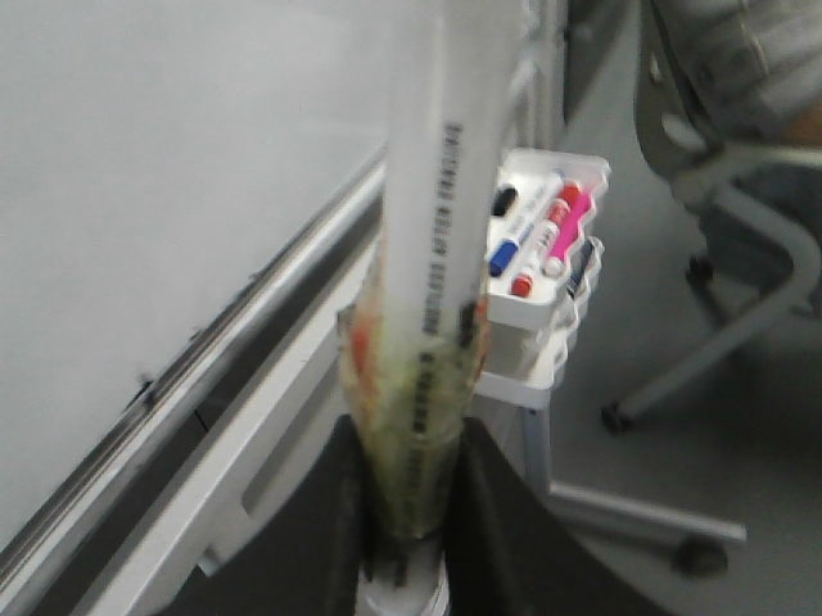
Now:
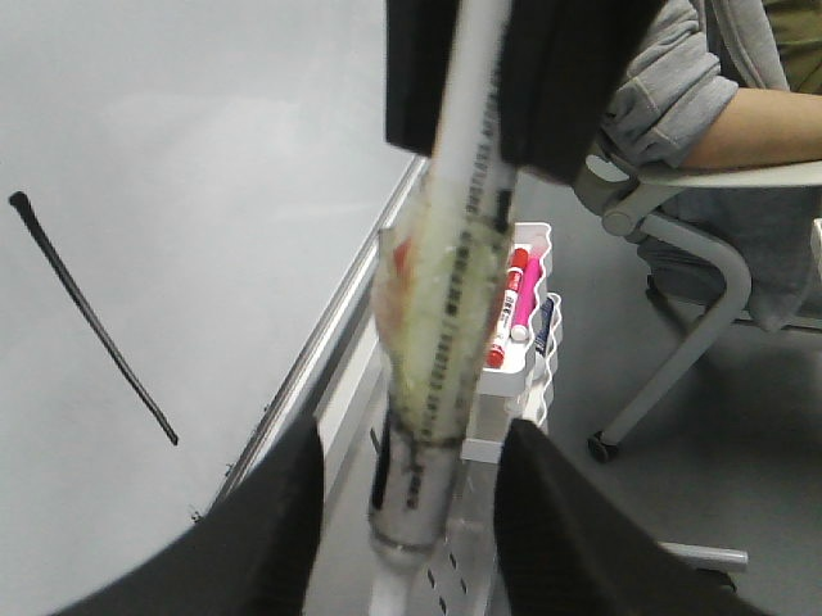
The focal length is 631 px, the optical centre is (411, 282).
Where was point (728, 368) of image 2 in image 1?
[762, 363]
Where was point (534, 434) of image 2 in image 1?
on the gripper
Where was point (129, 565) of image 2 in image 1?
[61, 417]
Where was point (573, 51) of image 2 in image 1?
moved
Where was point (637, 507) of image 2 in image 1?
[641, 486]
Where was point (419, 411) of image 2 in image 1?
moved
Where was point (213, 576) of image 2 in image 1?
on the gripper
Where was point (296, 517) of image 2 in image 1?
on the gripper
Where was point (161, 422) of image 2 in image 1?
moved
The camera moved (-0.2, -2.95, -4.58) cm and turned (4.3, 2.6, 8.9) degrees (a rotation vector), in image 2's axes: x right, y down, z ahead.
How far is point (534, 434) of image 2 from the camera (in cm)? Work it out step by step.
Same point in image 1: it moves with the camera, so can't triangulate
Estimated depth ≈ 10.5 cm
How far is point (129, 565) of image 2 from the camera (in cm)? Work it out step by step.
Same point in image 1: (61, 417)
Lens distortion: small
Corrected for the turn = (61, 417) rotated by (-4.3, -2.6, -8.9) degrees = (45, 530)
Disparity in x = 45 - 129 = -84 px
Pixels from centre = 45 - 411 = -366 px
Depth = (focal length · move right - pixels from centre · move ahead) / disparity = (631 · (-0.2) - (-366) · (-4.58)) / (-84) = (-126.2 - 1676.28) / (-84) = -1802.48 / (-84) = 21.5 cm
